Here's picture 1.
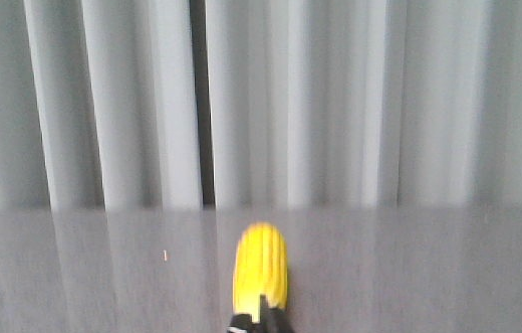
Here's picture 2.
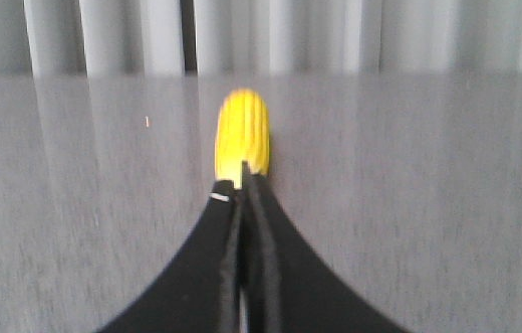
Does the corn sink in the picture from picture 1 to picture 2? No.
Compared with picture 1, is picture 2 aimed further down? Yes.
